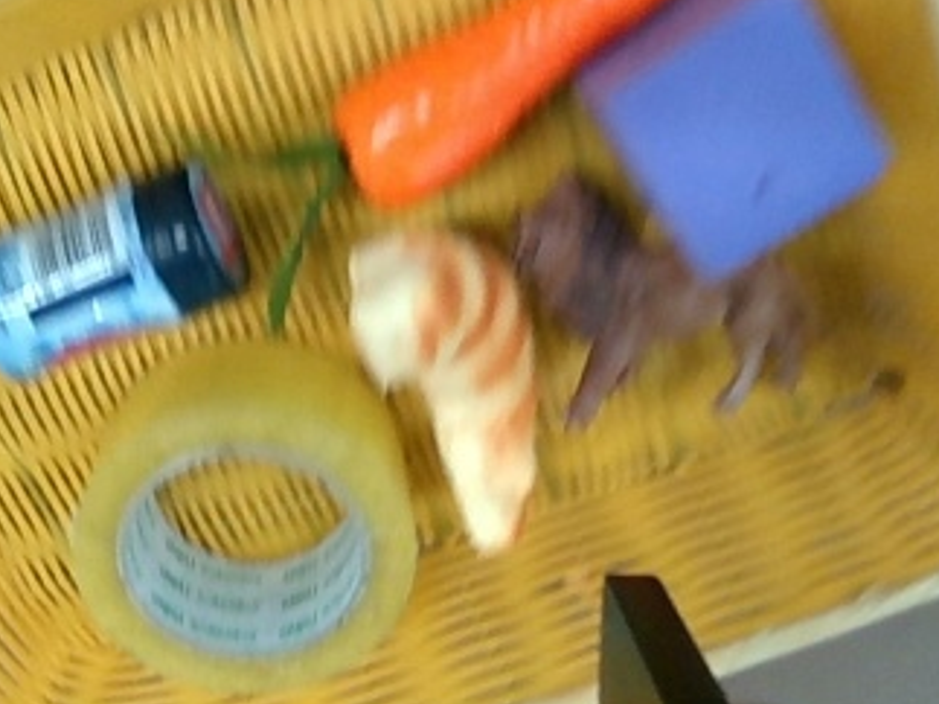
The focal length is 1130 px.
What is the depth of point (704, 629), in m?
0.364
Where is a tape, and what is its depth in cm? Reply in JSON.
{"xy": [228, 624], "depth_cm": 38.7}
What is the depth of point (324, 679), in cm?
40.2
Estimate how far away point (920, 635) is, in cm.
42.9
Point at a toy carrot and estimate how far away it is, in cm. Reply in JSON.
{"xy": [437, 112], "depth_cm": 32.8}
